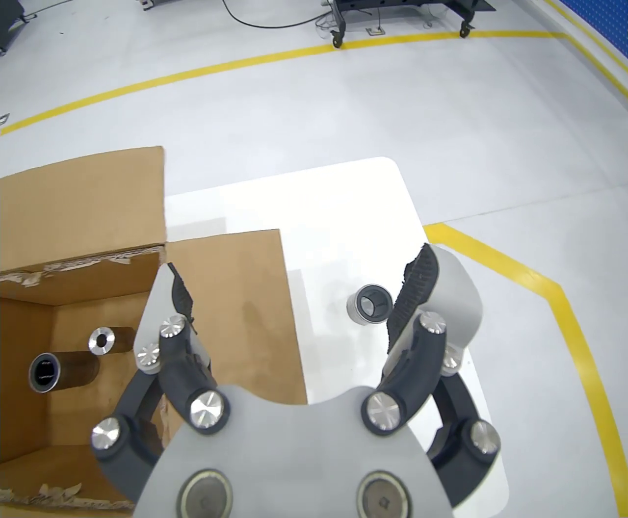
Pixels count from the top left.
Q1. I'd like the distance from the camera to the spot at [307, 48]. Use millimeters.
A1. 1525

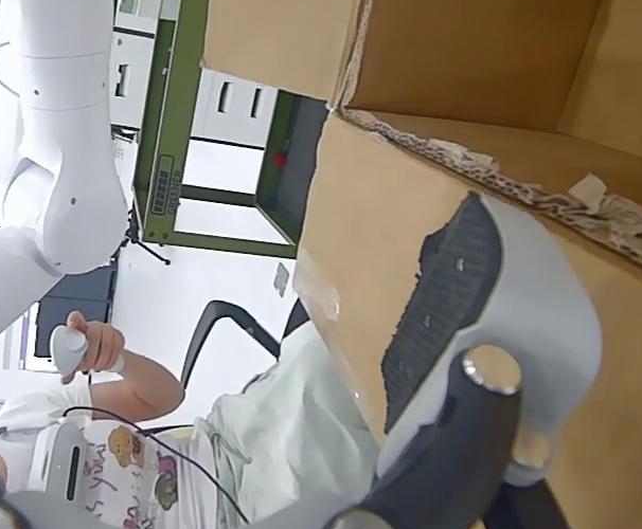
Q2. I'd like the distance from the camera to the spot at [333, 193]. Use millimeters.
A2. 289

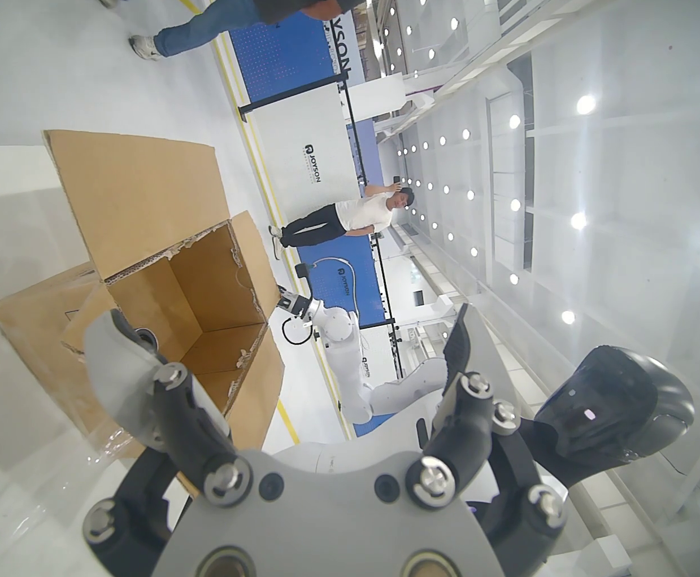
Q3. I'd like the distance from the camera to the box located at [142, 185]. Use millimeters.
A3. 261

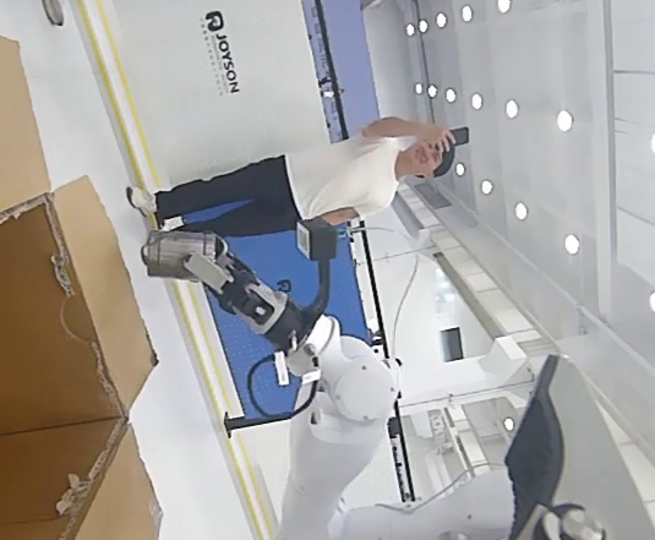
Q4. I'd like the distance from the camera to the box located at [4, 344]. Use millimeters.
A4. 525

